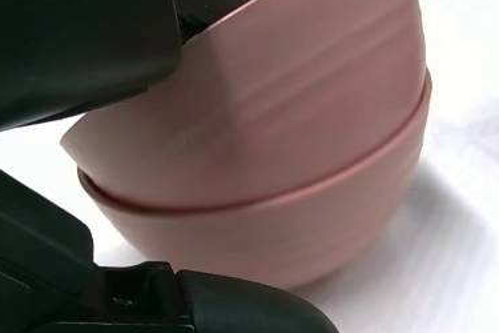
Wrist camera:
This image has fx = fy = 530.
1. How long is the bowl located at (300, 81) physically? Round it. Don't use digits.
nine centimetres
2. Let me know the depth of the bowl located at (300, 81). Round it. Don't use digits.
eleven centimetres
